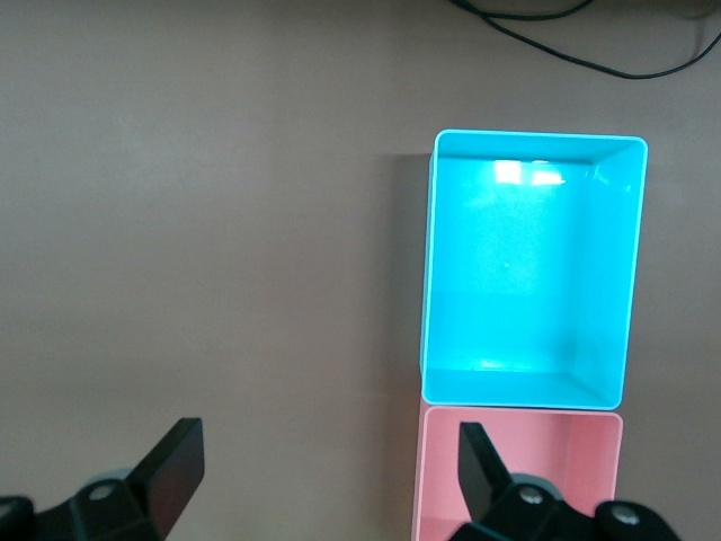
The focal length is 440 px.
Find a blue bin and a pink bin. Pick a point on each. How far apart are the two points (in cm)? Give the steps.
Blue bin: pixel (534, 213), depth ≈ 59.4 cm
Pink bin: pixel (569, 448), depth ≈ 62.3 cm
Difference across the image ≈ 33.9 cm
Depth difference = 62.3 - 59.4 = 2.9 cm
Distance = √(difference across the image² + depth difference²) = √(33.9² + 2.9²) = 34.0 cm
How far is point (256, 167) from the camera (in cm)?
58.8
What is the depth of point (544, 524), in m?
0.095
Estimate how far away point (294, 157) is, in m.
0.587
